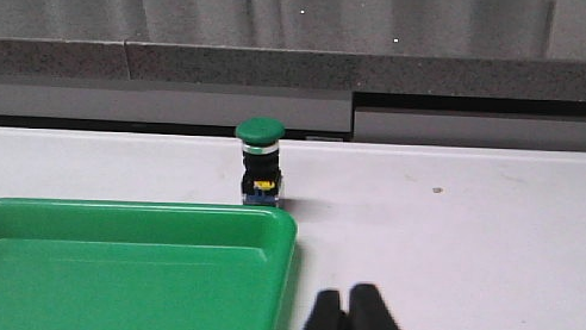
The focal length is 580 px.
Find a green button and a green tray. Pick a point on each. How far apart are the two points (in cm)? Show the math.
Green button: at (260, 131), depth ≈ 44.6 cm
Green tray: at (123, 322), depth ≈ 37.1 cm
Offset in the image plane ≈ 14.6 cm
Depth offset = 44.6 − 37.1 = 7.5 cm
Straight-line distance = √(offset in the image plane² + depth offset²) = √(14.6² + 7.5²) = 16.4 cm
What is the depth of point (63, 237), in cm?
44.6
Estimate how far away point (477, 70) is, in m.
0.559
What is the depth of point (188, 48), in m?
0.572
